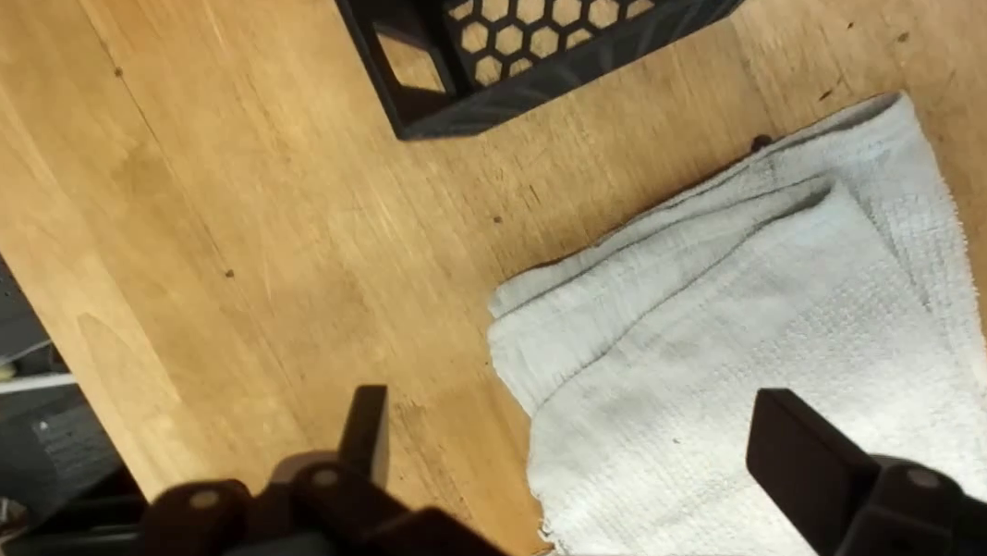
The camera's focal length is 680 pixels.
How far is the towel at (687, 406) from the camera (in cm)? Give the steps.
Actual size ~ 23.3 cm
Edges: (527, 475), (973, 286)
Size in pixels = sqrt((973 - 527)**2 + (475 - 286)**2) = 484 px
Depth = focal length * actual size / size in pixels = 680 * 23.3 / 484 = 32.7 cm
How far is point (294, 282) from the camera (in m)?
0.41
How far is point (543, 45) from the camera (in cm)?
33.9
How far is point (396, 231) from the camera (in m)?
0.38
